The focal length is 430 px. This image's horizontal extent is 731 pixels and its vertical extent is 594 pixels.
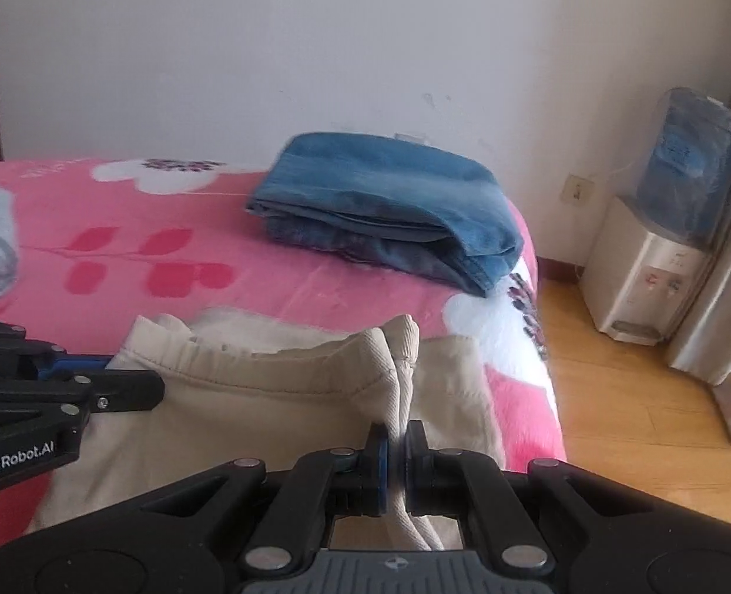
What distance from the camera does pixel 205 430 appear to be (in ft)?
0.597

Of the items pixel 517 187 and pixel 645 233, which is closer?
pixel 645 233

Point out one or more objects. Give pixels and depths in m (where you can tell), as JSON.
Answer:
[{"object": "pink bed", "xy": [178, 265], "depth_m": 0.330}, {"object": "water dispenser", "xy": [660, 253]}]

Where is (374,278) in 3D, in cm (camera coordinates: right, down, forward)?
(0.7, -1.4, 33.8)

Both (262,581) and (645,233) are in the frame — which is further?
(645,233)

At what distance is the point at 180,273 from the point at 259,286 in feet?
0.222

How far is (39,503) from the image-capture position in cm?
15.5

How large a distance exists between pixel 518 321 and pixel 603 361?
3.026ft

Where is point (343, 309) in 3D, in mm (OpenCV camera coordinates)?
(-15, 9, 305)

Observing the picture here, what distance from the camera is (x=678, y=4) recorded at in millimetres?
744

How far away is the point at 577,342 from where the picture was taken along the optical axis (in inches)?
43.83

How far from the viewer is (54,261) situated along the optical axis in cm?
32.4

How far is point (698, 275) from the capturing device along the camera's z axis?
3.118ft

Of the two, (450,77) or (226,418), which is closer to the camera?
(226,418)

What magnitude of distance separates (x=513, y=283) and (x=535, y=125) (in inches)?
35.78

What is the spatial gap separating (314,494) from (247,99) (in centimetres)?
126.6

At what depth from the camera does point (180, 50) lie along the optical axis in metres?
1.050

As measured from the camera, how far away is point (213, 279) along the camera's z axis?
31.9cm
